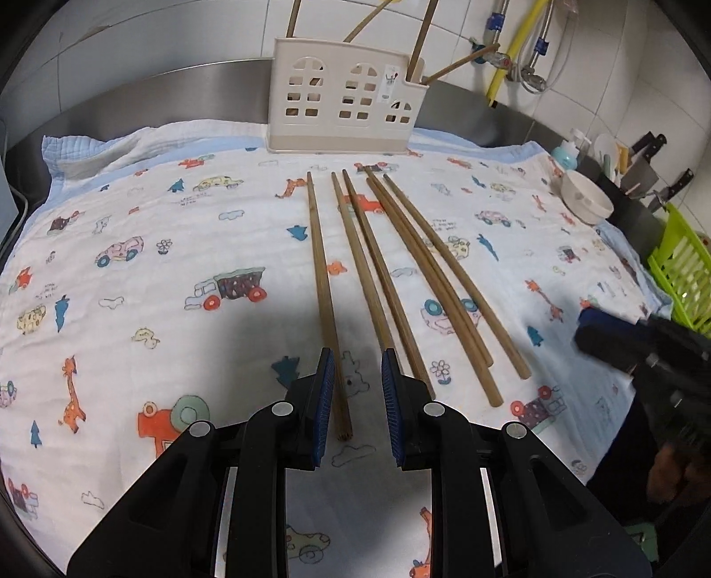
- Less than 200 millimetres between the lens and pixel column 172, row 359? Return a boolean.
- true
- What distance separates pixel column 364, row 266 from the camera? Roughly is fine. Don't use digits.
- one hundred ninety-one millimetres
- From the viewpoint of this shot, is pixel column 361, row 430 under 70 millimetres away? Return a boolean.
- false
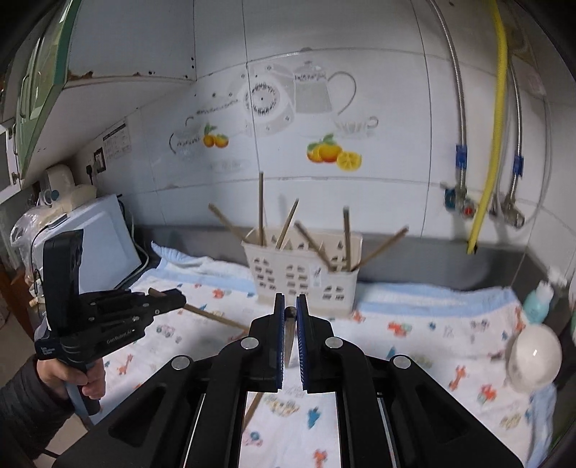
- Less than 800 millimetres between the lens and pixel column 186, row 202? Return a boolean.
- true
- What distance separates pixel column 167, row 174 from the camera? Roughly is fine. Don't use digits.
- four hundred ninety-five millimetres
- From the viewpoint of this shot, is pixel column 435, row 152 under 600 millimetres away? Return a boolean.
- true
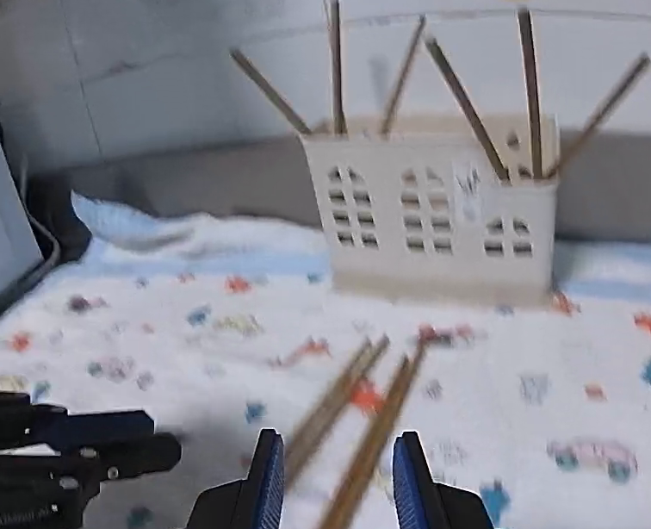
- Less than 100 millimetres between the lens and pixel column 143, row 416? Return a boolean.
- false
- What distance separates pixel column 52, row 349 from the camera? Roughly is fine. Don't use digits.
- four hundred sixty-six millimetres
- From the viewpoint of this shot, is pixel column 538, row 1 under 980 millimetres away? Return a boolean.
- true
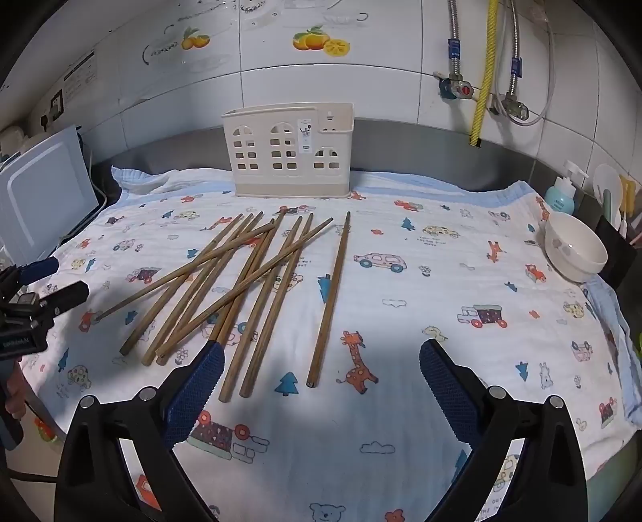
- Less than 90 millimetres between the lens and pixel column 335, row 443? Return a boolean.
- false
- What distance separates pixel column 336, row 252 from the camera? Roughly is fine. Don't use digits.
- two hundred sixty-nine millimetres
- From the viewpoint of this shot, is pixel column 292, row 151 under 400 millimetres away? Return a boolean.
- true
